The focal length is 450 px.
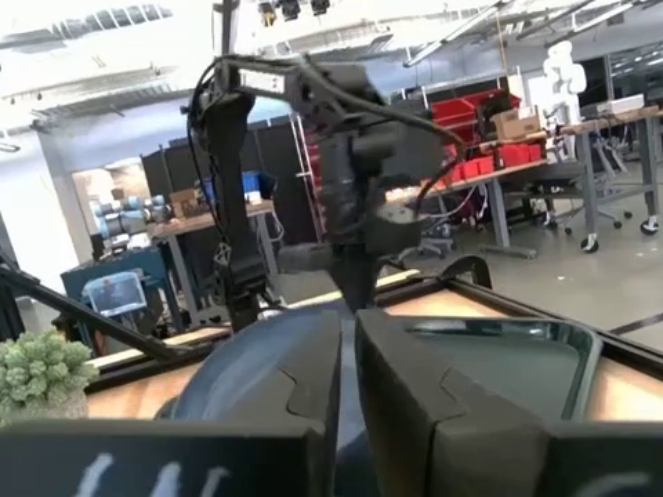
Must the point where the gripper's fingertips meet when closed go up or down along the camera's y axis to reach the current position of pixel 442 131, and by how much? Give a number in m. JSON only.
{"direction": "up", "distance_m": 0.131}

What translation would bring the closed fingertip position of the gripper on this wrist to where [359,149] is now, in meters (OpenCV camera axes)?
(0.025, -0.120, 0.351)

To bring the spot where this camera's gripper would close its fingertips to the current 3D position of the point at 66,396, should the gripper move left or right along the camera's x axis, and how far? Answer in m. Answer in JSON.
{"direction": "left", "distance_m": 0.330}

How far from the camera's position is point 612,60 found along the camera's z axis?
4960 mm

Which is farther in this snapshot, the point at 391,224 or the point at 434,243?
the point at 434,243

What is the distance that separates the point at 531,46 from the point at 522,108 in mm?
1602

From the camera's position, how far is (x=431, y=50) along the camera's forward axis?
16.537ft

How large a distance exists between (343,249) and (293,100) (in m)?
0.176

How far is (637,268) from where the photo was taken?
9.570 feet

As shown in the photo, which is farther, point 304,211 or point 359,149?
point 304,211

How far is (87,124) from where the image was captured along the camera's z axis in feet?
14.912

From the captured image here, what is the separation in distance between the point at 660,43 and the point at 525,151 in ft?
9.183

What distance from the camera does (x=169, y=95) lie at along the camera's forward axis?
4.779 metres

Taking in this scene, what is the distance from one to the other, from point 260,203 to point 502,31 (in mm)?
3573

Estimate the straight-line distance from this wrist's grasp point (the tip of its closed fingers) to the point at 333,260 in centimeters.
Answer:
38.6

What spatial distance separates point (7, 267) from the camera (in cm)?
63.3

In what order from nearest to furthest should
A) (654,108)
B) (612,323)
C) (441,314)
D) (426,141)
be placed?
(426,141), (441,314), (612,323), (654,108)

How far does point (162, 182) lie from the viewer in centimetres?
381.5

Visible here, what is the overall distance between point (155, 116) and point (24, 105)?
129.7 cm

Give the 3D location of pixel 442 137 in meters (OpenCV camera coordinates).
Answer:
(0.106, -0.107, 0.437)

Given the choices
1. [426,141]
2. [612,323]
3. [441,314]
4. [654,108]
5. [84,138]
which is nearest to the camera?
[426,141]

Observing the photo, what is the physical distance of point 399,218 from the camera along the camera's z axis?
49.8cm

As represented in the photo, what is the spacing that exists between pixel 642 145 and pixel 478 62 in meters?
2.206

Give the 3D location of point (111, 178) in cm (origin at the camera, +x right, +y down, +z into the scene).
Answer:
(-237.1, -75.0, 465.0)

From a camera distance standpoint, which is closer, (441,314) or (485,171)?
(441,314)

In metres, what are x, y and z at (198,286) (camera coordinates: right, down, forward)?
(-0.911, 0.260, 2.995)

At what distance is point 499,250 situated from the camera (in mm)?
3825
